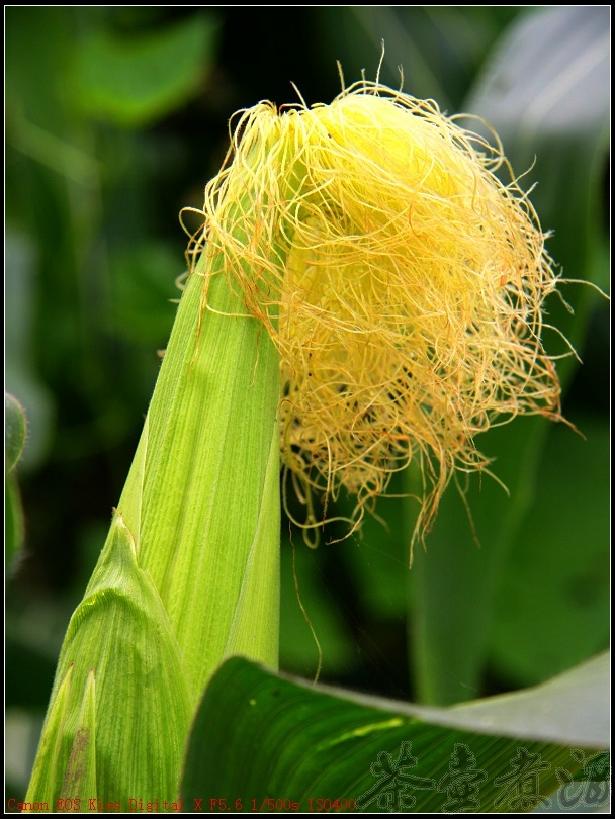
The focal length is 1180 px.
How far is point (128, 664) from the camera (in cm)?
29.2
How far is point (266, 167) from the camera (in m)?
0.31
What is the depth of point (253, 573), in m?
0.30
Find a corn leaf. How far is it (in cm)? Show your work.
Pixel: (388, 746)
Opposite edges: (188, 749), (607, 740)
Size in pixels = √((607 - 188)² + (749 - 740)²) = 419 px
Physical size ≈ 9.7 cm
Depth = focal length × physical size / size in pixels = 1180 × 9.7 / 419 = 27.3 cm
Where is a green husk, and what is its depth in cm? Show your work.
Pixel: (176, 562)
Opposite edges: (103, 801), (221, 263)
Size in pixels = √((221 - 103)² + (801 - 263)²) = 551 px
Physical size ≈ 13.9 cm
Depth = focal length × physical size / size in pixels = 1180 × 13.9 / 551 = 29.8 cm
